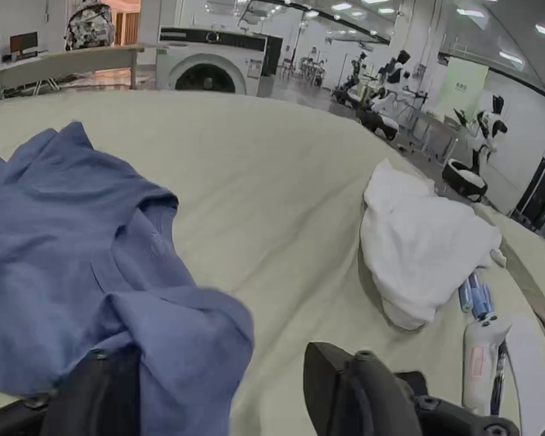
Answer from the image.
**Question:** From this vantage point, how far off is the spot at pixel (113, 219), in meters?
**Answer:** 0.211 m.

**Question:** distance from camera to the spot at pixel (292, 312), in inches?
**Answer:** 8.2 in.

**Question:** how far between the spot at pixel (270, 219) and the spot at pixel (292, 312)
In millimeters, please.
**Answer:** 124 mm.

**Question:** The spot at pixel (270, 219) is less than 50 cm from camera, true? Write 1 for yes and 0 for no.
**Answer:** 1

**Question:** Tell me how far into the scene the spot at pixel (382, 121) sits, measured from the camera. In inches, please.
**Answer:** 145.6 in.

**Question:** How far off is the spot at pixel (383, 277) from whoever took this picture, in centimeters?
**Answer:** 24.2 cm.

